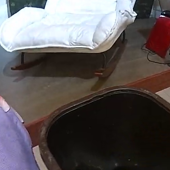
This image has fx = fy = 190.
Question: Would the white cushioned rocking chair located at (78,14) be farther from the viewpoint than the dark trash bin located at (110,96)?
Answer: Yes.

Question: Tell me the distance from the camera to pixel (25,35). Reply in plain English.
Answer: 1088 millimeters from the camera.

Question: Estimate how far from the lens pixel (165,18) is. Reply in plain English.
Answer: 1400 millimeters or so.

